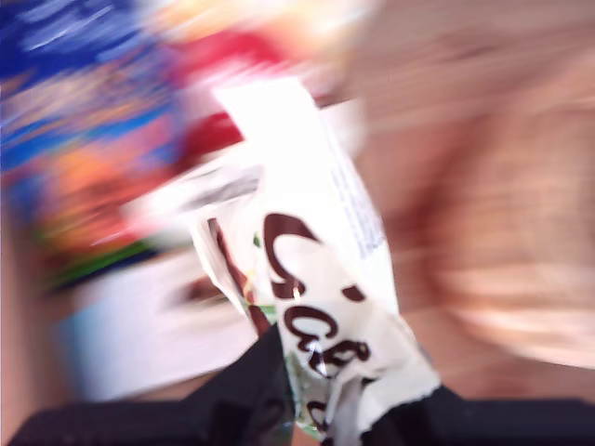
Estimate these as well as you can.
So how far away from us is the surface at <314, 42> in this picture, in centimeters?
33.8 centimeters
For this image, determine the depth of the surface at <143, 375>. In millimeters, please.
284 millimeters
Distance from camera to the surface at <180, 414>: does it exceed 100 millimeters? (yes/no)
No
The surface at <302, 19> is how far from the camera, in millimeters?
337 millimeters
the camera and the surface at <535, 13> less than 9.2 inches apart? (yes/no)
No
